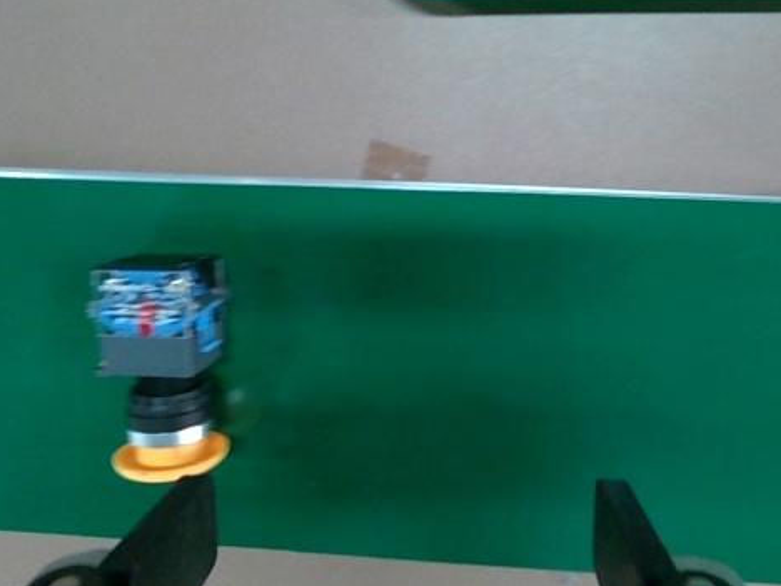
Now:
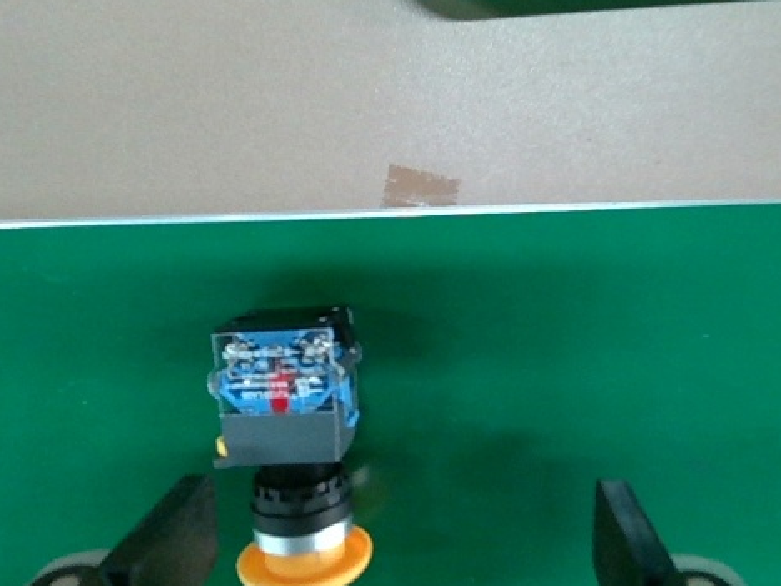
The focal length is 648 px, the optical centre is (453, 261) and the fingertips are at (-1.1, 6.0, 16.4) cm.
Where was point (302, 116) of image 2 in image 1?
[297, 92]
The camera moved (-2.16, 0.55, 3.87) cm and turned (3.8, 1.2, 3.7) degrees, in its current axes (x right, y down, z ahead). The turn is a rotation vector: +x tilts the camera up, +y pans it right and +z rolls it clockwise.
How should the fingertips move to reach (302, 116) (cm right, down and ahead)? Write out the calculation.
In image 1: (297, 92)
Lens distortion: small
Without the rotation = (297, 92) rotated by (-3.8, -1.2, -3.7) degrees = (276, 147)
Parallax in y = 147 − 116 = 31 px
Pixels from centre = 147 − 261 = -114 px
Depth = (focal length × move down − pixels from centre × move ahead) ÷ parallax = (648 × 0.55 − (-114) × 3.87) ÷ 31 = (356.4 − (-441.18)) ÷ 31 = 797.58 ÷ 31 = 25.7 cm
Right of the camera = (x − centre x) × depth ÷ focal length = (302 − 453) × 25.7 ÷ 648 = -6.0 cm
Down from the camera = (y − centre y) × depth ÷ focal length = (116 − 261) × 25.7 ÷ 648 = -5.8 cm
Offset = (right, down, depth) − fingertips = (-6.0, -5.8, 25.7) − (-1.1, 6.0, 16.4) = (-4.9, -11.8, 9.3) cm
If I closed now, would that point be between the fingertips? no
